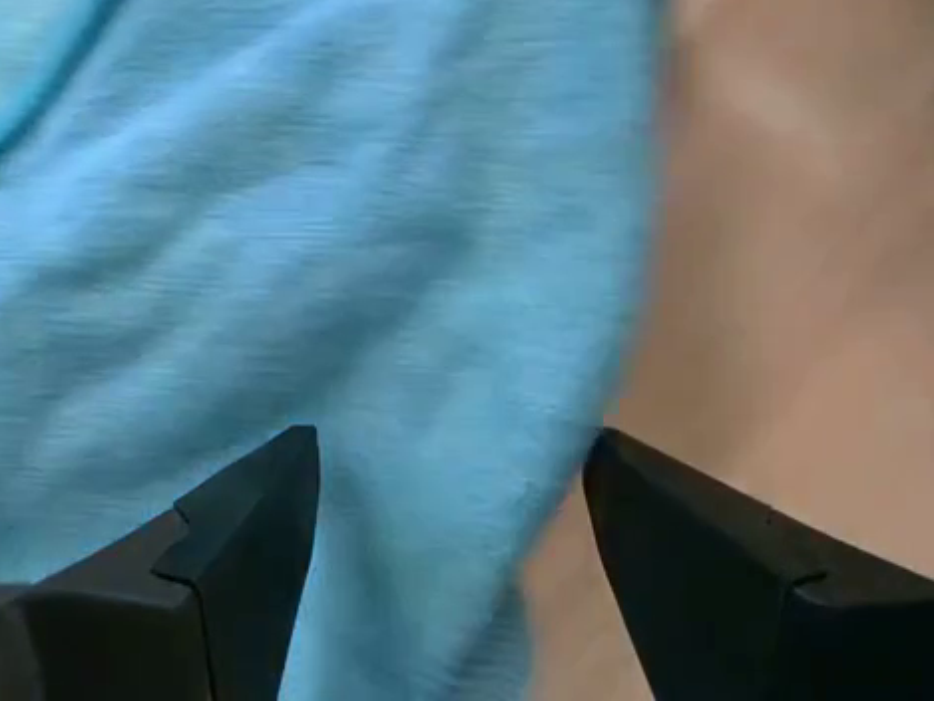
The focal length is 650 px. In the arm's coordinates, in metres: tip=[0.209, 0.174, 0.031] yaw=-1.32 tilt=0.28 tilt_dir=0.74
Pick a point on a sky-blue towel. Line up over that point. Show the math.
Sky-blue towel: pixel (257, 243)
Where the gripper would land: (463, 437)
Offset right in the image ≈ -0.041 m
Offset up in the image ≈ 0.037 m
Image right, in the arm's axes = (cos(yaw), sin(yaw)) = (cos(-1.32), sin(-1.32)) = (0.248, -0.969)
Image up, in the arm's axes = (-sin(yaw), cos(yaw)) = (0.969, 0.248)
Move = offset right * image right + offset up * image up = -0.041 * (0.248, -0.969) + 0.037 * (0.969, 0.248) = (0.026, 0.049) m
Target = tip + move = (0.209, 0.174) + (0.026, 0.049) = (0.235, 0.223) m
Distance to move = sqrt(0.026^2 + 0.049^2) = 0.055 m
Lined up before moving (within 0.02 m)? 0.055 >= 0.02, so no
